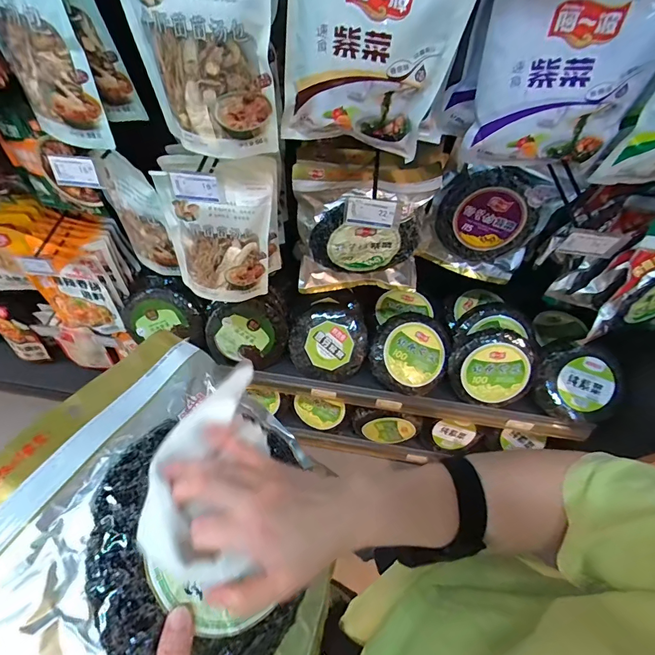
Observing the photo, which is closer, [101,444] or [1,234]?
[101,444]

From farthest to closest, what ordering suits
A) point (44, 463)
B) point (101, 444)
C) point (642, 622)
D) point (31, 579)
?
point (101, 444) > point (44, 463) > point (31, 579) > point (642, 622)

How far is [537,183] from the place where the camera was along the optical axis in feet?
2.663

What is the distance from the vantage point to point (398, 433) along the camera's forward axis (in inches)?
49.47

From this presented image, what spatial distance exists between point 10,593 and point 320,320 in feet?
2.814

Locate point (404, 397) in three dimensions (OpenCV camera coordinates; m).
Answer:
(0.205, 0.186, 1.056)

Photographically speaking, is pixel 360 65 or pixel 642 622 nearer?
pixel 642 622

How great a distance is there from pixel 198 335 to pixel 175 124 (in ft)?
1.869

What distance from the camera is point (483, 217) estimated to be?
2.895 feet

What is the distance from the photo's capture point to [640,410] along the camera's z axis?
1.061 metres

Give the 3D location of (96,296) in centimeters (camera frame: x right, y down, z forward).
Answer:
(-57.3, -7.7, 98.0)

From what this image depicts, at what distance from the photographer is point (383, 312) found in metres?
1.132

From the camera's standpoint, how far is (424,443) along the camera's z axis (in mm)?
1334

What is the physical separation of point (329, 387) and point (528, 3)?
84.3 centimetres

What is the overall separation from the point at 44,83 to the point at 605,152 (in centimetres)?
76.4

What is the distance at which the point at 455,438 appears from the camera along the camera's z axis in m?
1.296

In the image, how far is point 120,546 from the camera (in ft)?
0.904

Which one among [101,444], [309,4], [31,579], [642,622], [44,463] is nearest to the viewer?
[642,622]

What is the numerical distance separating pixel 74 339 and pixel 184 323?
0.516 m

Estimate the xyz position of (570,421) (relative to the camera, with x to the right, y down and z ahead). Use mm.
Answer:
(650, 251, 1059)

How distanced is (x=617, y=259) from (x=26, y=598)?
0.950 metres

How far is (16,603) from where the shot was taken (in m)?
0.240

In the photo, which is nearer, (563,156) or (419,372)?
(563,156)
